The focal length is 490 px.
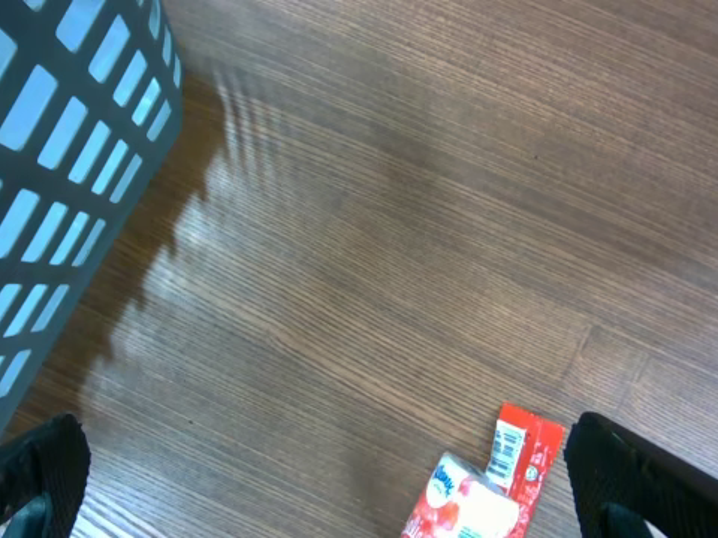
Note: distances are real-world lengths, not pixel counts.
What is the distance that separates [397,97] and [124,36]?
0.17 metres

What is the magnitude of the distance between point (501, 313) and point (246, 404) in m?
0.16

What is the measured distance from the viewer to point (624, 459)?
80 millimetres

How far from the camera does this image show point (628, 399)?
28.7 cm

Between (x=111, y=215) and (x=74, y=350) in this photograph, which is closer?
(x=111, y=215)

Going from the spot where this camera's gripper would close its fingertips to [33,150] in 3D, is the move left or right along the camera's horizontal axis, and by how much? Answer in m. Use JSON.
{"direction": "left", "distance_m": 0.101}

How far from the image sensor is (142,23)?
18.5 cm

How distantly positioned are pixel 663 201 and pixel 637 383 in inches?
4.33

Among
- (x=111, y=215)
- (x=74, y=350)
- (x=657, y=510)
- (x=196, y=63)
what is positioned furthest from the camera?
(x=196, y=63)

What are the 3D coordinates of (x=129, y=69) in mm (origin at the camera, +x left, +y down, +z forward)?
(93, -81, 190)

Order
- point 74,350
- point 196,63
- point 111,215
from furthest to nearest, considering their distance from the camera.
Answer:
point 196,63
point 74,350
point 111,215

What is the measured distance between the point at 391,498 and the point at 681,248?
22.5cm

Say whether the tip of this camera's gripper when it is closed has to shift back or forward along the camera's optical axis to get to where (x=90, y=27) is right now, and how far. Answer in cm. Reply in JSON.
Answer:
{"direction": "forward", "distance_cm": 5.9}

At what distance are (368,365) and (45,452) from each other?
21.2 cm

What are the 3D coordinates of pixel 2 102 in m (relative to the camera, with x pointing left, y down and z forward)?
(0.101, -0.047, 0.130)

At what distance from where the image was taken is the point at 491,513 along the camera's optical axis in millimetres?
224

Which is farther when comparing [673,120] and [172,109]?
[673,120]

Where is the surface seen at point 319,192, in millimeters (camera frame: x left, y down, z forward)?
(24, -46, 291)

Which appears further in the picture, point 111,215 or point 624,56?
point 624,56

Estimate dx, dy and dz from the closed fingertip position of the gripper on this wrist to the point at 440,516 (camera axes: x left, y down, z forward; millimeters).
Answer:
(-46, 88, 145)

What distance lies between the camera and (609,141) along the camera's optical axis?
0.30 metres

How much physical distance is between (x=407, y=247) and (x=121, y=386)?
186 mm

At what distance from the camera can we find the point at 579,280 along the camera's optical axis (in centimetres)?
29.3

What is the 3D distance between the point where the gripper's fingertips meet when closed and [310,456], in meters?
0.20

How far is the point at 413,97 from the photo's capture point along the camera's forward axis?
0.985 feet

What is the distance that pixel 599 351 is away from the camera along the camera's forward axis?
28.9 centimetres

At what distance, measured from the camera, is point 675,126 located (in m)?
0.31
